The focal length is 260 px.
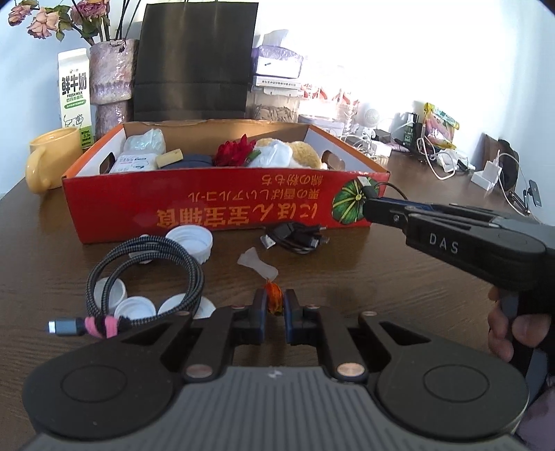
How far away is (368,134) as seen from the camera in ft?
2.261

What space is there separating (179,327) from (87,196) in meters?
0.171

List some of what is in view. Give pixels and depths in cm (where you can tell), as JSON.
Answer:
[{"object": "red box", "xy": [207, 205], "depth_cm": 21.8}, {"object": "orange wrapped candy", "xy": [272, 297]}, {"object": "desk", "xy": [398, 277], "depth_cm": 22.7}]

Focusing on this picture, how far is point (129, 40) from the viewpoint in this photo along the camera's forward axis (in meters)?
0.372

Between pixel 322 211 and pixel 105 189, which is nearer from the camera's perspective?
pixel 105 189

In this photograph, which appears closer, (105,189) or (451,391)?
(451,391)

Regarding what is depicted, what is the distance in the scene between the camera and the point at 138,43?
1.314ft

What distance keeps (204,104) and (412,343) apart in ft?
1.858

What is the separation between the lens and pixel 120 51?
36.7 cm

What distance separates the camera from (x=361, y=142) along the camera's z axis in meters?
0.614

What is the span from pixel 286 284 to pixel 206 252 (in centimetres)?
7.0

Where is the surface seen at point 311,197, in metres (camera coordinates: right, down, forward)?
(0.034, -0.032, 0.245)

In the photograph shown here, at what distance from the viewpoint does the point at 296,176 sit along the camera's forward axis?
0.225 metres

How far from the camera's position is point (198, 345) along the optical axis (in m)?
0.068

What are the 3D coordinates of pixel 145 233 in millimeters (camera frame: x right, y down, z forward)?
(-119, 2, 216)

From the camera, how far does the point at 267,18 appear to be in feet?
1.613

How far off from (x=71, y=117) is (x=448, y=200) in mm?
792

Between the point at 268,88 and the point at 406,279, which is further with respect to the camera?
the point at 268,88
